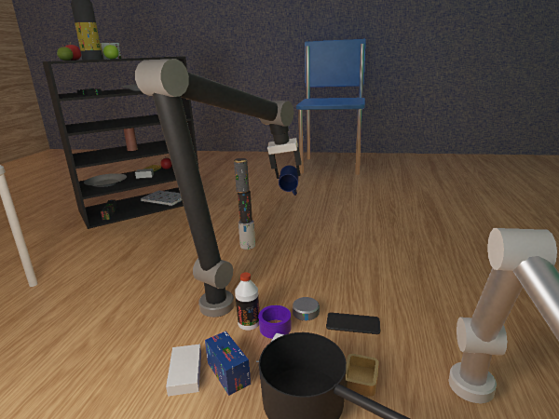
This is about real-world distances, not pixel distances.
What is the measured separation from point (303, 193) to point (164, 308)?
121.0 cm

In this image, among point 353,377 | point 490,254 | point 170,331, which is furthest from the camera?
point 170,331

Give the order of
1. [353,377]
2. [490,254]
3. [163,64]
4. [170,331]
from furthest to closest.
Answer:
1. [170,331]
2. [353,377]
3. [163,64]
4. [490,254]

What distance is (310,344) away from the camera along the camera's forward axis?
0.989 m

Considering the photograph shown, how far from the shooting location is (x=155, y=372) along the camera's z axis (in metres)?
1.029

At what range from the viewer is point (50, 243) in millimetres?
1785

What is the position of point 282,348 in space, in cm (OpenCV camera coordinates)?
(0.8, 35.3, 98.4)

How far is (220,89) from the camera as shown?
1.075m

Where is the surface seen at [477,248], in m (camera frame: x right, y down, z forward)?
(0.814, 0.159, 1.593)

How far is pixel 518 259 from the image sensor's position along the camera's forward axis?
2.188 feet

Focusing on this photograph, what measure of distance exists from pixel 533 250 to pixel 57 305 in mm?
1390

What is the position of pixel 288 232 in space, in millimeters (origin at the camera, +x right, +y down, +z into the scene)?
(41, 106, 1801)

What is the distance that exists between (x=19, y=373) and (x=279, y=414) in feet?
2.390

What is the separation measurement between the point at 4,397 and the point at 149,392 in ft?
1.197

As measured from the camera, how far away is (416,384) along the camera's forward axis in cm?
96.3

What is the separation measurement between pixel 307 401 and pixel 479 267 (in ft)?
3.161

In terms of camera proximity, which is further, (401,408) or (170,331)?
(170,331)

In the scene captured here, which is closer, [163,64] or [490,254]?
[490,254]

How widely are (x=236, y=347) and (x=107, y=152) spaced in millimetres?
1499

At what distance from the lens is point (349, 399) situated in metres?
0.793

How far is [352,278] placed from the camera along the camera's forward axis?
141.4 cm

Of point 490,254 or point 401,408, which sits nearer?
point 490,254

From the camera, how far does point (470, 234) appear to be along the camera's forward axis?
1.713 meters
